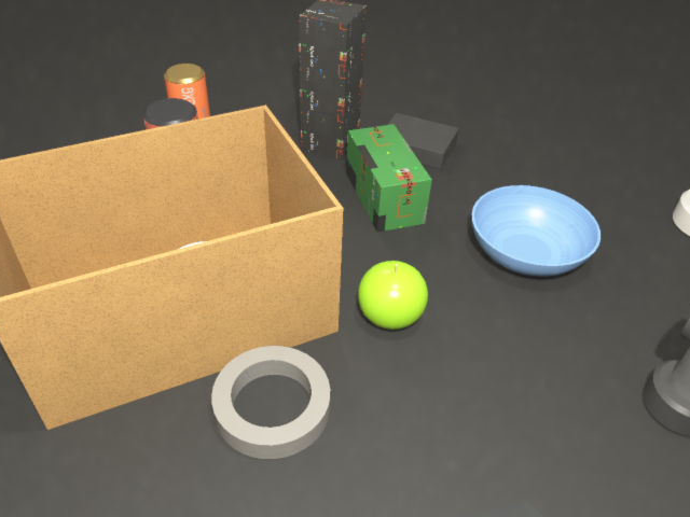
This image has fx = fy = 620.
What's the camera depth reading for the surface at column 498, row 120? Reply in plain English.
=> Looking through the camera, the surface at column 498, row 120 is about 39.9 inches away.
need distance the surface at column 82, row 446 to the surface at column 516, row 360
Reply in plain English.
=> Going straight from the surface at column 82, row 446 to the surface at column 516, row 360 covers 17.1 inches.
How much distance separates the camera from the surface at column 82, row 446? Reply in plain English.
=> The range from the camera to the surface at column 82, row 446 is 22.2 inches.
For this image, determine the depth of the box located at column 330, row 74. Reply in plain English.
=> The camera is separated from the box located at column 330, row 74 by 32.8 inches.
